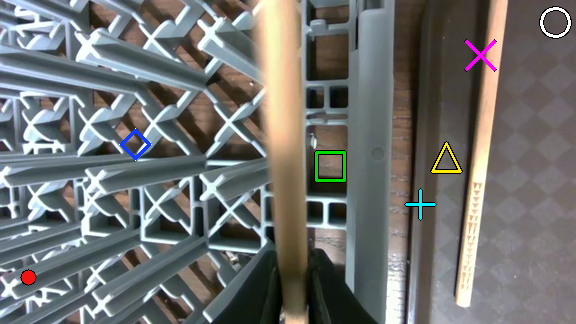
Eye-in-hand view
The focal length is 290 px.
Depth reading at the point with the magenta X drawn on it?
The point with the magenta X drawn on it sits about 15.7 cm away.
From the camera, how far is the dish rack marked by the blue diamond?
Depth: 21.6 cm.
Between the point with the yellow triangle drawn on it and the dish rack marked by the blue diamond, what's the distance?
Somewhere around 21.0 cm.
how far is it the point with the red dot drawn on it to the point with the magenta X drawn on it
Looks like 25.3 cm.
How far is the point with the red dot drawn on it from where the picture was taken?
It's roughly 13.6 cm from the lens.
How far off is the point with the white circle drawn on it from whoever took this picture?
I'd estimate 14.9 cm.
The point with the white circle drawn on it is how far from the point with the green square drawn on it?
The distance is about 13.6 cm.
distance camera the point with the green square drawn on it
Close to 17.4 cm.
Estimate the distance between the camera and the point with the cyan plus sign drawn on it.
That's 16.8 cm.
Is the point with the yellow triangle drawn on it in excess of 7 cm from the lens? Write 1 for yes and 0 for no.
1
